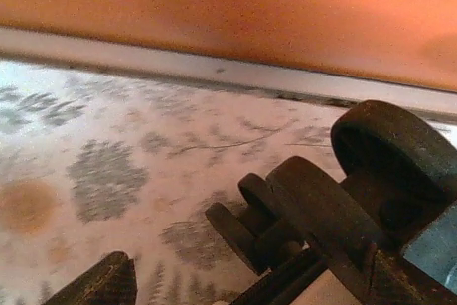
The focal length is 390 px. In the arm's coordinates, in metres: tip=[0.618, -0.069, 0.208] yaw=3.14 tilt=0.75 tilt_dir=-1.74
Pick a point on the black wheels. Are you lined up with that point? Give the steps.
Black wheels: at (403, 168)
Where the gripper would land if lowered straight down: (210, 253)
Gap right in the picture ~ 0.040 m
Gap up in the picture ~ 0.025 m
Picture right, in the arm's axes = (cos(yaw), sin(yaw)) = (cos(3.14), sin(3.14)) = (-1.000, 0.002)
Picture up, in the arm's axes = (-sin(yaw), cos(yaw)) = (-0.002, -1.000)
Move = gap right * picture right + gap up * picture up = 0.040 * (-1.000, 0.002) + 0.025 * (-0.002, -1.000) = (-0.040, -0.025) m
New position = tip + move = (0.618, -0.069) + (-0.040, -0.025) = (0.578, -0.094) m
Length of the move = sqrt((-0.040)**2 + (-0.025)**2) = 0.047 m
Lined up (within 0.02 m)? 0.047 >= 0.02, so no
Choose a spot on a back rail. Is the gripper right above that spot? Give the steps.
Back rail: at (226, 73)
Where the gripper would land if lowered straight down: (210, 253)
Gap right in the picture ~ 0.011 m
Gap up in the picture ~ 0.146 m
Picture right, in the arm's axes = (cos(yaw), sin(yaw)) = (cos(3.14), sin(3.14)) = (-1.000, 0.002)
Picture up, in the arm's axes = (-sin(yaw), cos(yaw)) = (-0.002, -1.000)
Move = gap right * picture right + gap up * picture up = 0.011 * (-1.000, 0.002) + 0.146 * (-0.002, -1.000) = (-0.011, -0.146) m
New position = tip + move = (0.618, -0.069) + (-0.011, -0.146) = (0.607, -0.215) m
Length of the move = sqrt((-0.011)**2 + (-0.146)**2) = 0.146 m
Lined up (within 0.02 m)? 0.146 >= 0.02, so no
